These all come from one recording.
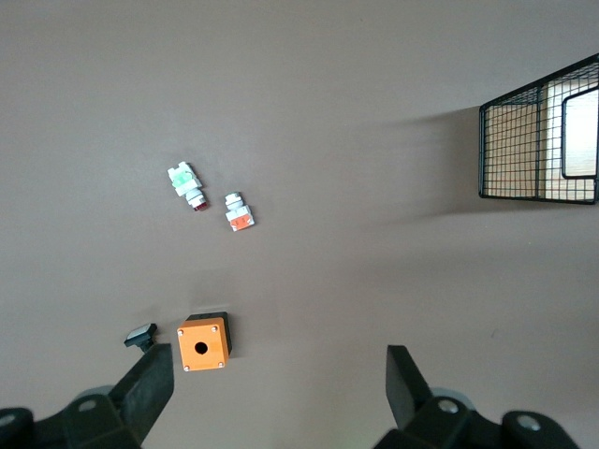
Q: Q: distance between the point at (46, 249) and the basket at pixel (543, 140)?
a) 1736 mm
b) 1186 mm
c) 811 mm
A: c)
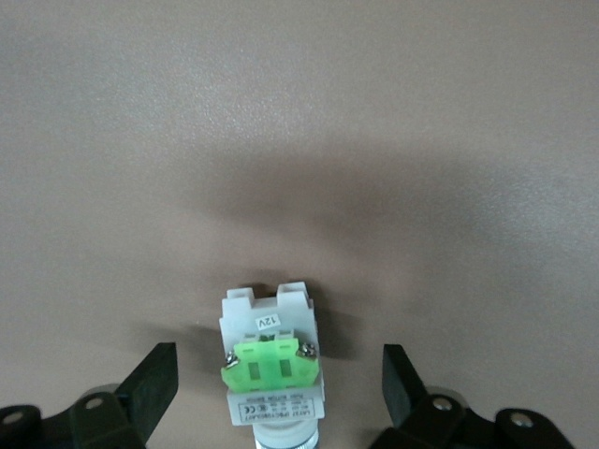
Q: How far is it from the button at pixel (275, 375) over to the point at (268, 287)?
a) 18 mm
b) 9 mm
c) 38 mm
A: c)
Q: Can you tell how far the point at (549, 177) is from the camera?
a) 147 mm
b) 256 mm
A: a)
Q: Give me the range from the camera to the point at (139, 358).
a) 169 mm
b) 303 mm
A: a)
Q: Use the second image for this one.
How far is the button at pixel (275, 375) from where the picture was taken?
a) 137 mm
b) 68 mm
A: a)
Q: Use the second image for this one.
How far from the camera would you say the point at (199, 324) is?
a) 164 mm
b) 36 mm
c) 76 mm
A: a)
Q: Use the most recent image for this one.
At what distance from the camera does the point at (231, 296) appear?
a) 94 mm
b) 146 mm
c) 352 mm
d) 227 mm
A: b)
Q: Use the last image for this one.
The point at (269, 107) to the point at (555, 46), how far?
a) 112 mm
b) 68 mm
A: a)
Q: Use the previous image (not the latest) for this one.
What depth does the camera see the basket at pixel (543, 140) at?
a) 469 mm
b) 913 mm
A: a)
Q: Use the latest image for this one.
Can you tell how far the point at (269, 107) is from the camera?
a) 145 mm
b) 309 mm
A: a)
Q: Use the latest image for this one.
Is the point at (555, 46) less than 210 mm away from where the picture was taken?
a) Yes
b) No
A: a)
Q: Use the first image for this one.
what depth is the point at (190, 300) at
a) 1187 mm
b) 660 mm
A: b)
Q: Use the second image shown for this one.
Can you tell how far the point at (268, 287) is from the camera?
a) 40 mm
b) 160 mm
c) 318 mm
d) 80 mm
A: b)
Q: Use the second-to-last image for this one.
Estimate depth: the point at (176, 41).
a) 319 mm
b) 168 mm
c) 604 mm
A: c)
